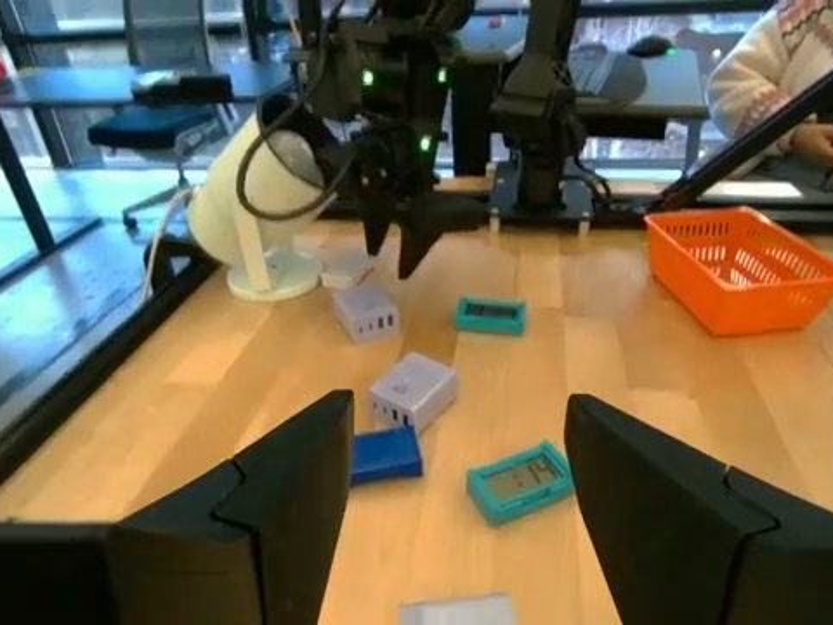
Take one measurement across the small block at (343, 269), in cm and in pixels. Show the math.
True size ~ 5.1 cm
Edge pixels: (323, 269), (370, 269)
Size in pixels = 370 - 323 = 47 px
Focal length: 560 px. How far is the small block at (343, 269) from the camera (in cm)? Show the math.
Distance = focal length * true size / size in pixels = 560 * 5.1 / 47 = 60.8 cm
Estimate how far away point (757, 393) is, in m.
0.42
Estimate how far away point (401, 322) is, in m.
0.53
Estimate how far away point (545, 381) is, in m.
0.45
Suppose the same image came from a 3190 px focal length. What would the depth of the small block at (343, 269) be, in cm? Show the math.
Distance = focal length * true size / size in pixels = 3190 * 5.1 / 47 = 346.1 cm
